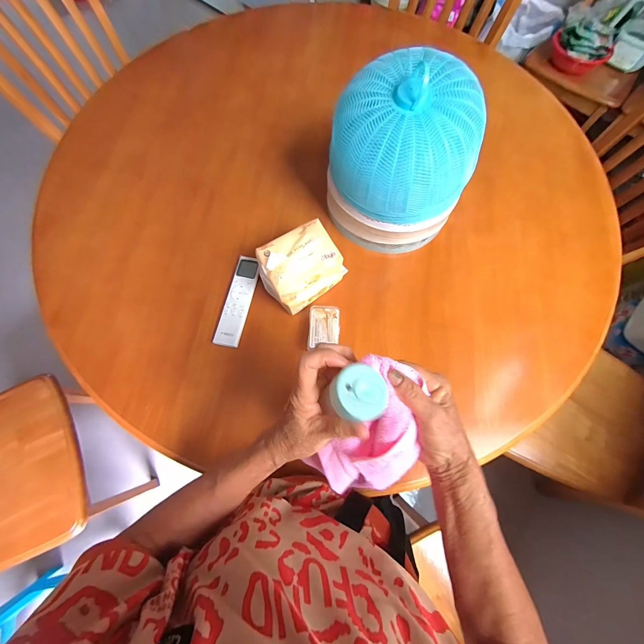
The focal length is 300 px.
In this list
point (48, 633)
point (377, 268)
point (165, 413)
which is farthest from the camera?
point (377, 268)

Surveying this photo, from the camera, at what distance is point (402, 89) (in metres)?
0.402

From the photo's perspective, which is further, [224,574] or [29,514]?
[29,514]

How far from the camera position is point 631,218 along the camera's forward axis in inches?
32.85

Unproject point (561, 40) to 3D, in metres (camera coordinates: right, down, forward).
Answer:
(0.934, -1.096, 1.166)

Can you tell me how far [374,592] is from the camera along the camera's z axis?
247mm

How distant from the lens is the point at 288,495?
0.390 meters

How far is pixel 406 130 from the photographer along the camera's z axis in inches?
15.98

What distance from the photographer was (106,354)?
521 millimetres

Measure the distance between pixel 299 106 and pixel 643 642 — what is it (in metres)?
1.891

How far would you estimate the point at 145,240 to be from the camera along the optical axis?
0.573 metres

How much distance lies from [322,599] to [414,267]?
1.651 feet

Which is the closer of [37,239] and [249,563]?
[249,563]

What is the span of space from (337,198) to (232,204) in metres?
0.226

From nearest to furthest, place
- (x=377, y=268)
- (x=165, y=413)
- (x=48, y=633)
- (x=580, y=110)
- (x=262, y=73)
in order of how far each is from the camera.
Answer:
(x=48, y=633)
(x=165, y=413)
(x=377, y=268)
(x=262, y=73)
(x=580, y=110)

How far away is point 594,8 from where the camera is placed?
1.204 metres

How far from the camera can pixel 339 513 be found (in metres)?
0.360

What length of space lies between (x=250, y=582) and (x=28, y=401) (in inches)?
35.55

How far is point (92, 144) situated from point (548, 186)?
0.989 metres

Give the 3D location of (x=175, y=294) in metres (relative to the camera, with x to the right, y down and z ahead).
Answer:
(-0.270, -0.051, 0.547)

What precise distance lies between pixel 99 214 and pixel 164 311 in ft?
0.810

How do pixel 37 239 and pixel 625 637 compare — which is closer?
pixel 37 239

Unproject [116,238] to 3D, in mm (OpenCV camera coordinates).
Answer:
(-398, -162, 571)
